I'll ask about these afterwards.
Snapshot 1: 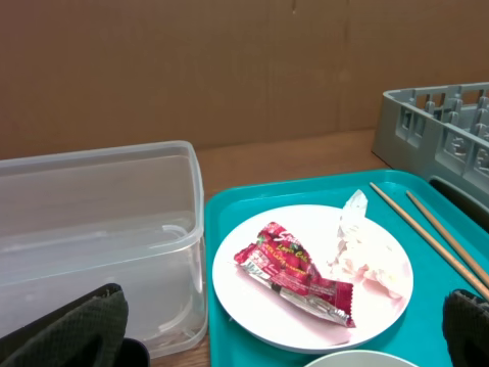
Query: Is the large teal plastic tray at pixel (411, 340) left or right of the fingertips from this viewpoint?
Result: Right
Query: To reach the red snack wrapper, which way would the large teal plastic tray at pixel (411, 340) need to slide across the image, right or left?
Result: Left
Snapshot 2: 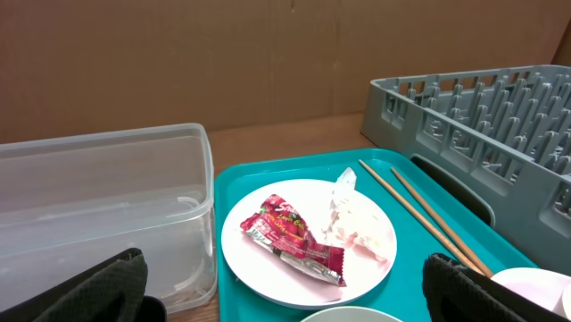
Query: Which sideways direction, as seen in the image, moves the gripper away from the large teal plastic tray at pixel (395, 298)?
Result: Left
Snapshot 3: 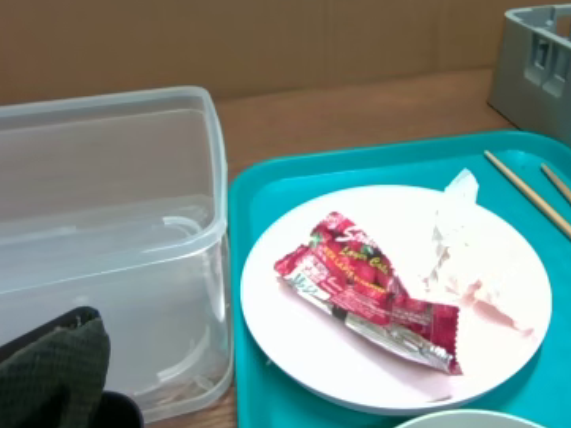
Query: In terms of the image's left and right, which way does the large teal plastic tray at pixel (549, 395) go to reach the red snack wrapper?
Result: Left
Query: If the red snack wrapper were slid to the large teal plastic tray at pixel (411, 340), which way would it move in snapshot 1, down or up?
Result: Down
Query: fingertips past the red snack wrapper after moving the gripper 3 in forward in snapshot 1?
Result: Nope
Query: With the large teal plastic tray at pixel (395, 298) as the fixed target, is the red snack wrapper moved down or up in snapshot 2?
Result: Down
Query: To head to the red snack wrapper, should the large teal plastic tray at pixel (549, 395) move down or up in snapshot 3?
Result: Up
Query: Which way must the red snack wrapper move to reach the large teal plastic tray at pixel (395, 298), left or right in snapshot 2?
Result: Right
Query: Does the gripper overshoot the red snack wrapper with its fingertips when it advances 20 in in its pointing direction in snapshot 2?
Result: Yep
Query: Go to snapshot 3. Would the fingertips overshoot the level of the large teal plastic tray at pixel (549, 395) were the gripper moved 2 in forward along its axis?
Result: Nope
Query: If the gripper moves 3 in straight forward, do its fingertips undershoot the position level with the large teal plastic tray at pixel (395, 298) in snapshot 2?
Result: Yep
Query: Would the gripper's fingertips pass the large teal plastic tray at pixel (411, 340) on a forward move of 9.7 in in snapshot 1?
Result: Yep
